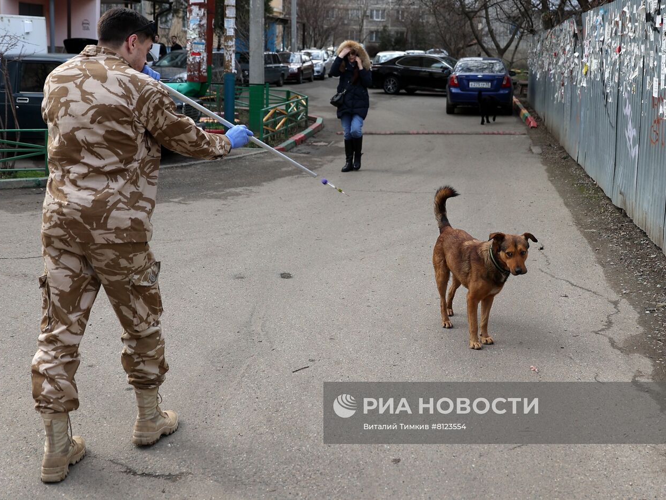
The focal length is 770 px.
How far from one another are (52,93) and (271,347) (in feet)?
7.85

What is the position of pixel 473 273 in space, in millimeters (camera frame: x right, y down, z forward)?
(918, 153, 5031)

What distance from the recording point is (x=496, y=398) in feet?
14.3

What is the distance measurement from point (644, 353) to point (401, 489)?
2437 millimetres

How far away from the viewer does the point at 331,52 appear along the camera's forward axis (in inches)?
1949

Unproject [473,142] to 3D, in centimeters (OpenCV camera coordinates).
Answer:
(296, -227, 1627)

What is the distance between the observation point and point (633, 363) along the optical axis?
16.1ft

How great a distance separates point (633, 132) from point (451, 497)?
21.5 ft

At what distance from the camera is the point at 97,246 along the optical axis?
332 centimetres

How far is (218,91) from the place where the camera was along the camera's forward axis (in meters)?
16.9

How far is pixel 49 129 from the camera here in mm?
3443

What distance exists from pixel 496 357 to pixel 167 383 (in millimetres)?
2079

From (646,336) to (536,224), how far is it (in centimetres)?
359

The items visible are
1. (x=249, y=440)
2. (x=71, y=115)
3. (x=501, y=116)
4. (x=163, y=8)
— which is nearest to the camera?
(x=71, y=115)

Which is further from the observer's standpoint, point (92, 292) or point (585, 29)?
point (585, 29)

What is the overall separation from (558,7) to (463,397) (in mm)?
17309

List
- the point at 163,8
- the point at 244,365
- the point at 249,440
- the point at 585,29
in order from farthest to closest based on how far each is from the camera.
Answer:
the point at 163,8, the point at 585,29, the point at 244,365, the point at 249,440

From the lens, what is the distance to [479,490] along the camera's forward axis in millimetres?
3415

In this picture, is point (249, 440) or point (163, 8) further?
point (163, 8)

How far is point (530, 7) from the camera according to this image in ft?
87.6

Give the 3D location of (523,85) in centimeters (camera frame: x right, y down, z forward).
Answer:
(776, -667, 3143)

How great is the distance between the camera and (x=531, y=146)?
1554 cm

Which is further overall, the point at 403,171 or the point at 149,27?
the point at 403,171
